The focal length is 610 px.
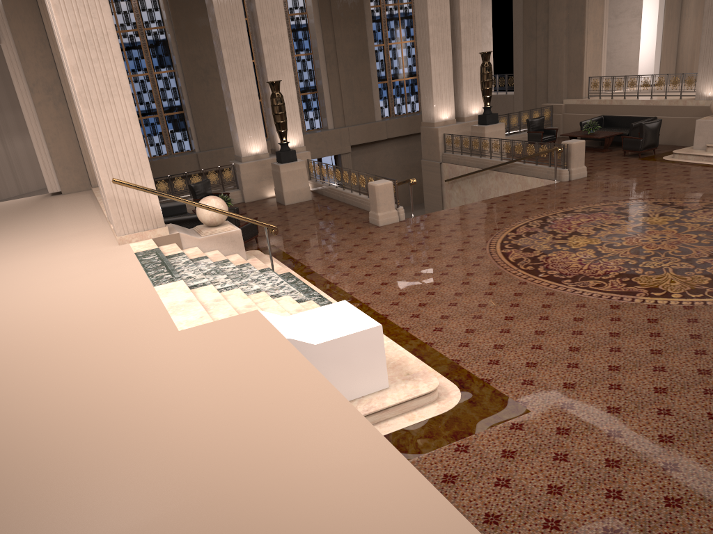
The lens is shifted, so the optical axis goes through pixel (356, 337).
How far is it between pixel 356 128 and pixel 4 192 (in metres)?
12.4

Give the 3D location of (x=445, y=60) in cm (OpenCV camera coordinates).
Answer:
(251, -777, 1722)

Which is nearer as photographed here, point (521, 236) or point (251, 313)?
point (251, 313)

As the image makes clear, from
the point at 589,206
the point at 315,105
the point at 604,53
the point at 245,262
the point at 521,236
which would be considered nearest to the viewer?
the point at 245,262

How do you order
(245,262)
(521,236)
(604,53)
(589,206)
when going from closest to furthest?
(245,262) < (521,236) < (589,206) < (604,53)

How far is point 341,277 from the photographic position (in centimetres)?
950

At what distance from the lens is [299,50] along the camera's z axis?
2253 centimetres

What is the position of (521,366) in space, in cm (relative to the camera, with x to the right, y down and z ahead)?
(169, 30, 627)

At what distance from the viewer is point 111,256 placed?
8.49 meters

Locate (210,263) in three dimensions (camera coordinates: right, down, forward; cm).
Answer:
(-203, -104, 855)

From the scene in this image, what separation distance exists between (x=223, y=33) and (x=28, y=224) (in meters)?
6.69

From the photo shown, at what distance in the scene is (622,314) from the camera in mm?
7115

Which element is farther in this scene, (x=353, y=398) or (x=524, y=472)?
(x=353, y=398)

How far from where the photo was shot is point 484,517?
14.3ft

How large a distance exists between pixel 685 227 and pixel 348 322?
271 inches

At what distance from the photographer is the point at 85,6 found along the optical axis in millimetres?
7896

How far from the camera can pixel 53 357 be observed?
545 cm

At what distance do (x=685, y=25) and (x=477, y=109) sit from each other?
829 centimetres

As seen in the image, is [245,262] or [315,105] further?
[315,105]

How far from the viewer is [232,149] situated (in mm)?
21724

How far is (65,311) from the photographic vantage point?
6.55 meters

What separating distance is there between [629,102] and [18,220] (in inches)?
617

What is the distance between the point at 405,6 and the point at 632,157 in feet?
42.1
